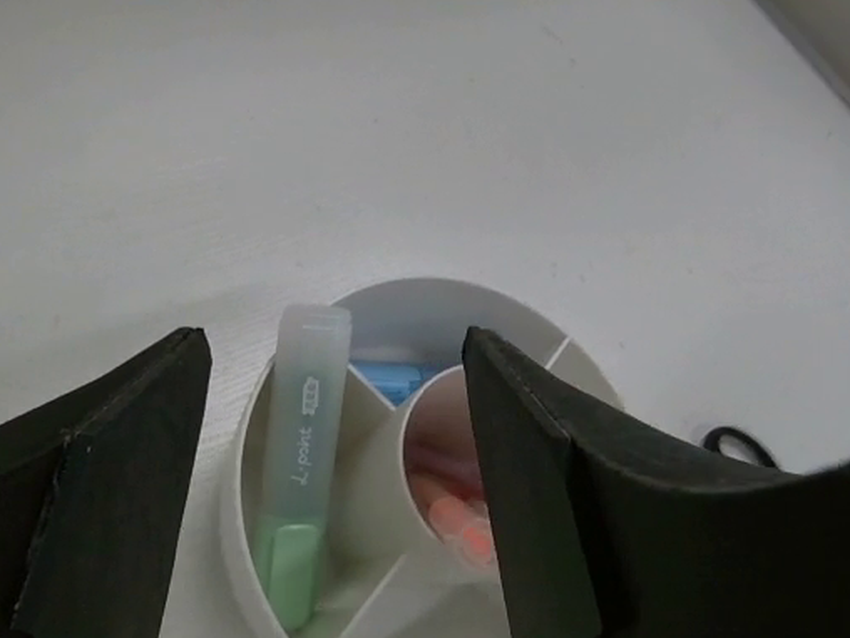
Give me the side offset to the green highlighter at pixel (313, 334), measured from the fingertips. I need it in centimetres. Left: 0.9 centimeters.
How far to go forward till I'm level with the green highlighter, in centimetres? About 3.6 centimeters.
